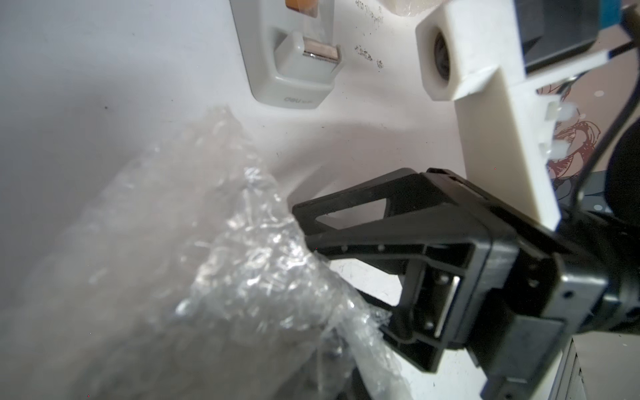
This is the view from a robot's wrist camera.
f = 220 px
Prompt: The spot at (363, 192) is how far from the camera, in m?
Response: Around 0.130 m.

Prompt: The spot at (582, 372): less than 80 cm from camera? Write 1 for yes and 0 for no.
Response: 1

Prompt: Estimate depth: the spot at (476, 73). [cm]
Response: Around 7.9 cm.

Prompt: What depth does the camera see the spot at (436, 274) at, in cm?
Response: Around 8.5 cm.

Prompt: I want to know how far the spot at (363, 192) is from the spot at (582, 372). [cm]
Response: Around 71.3 cm.

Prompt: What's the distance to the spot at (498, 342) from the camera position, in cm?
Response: Around 7.6 cm.

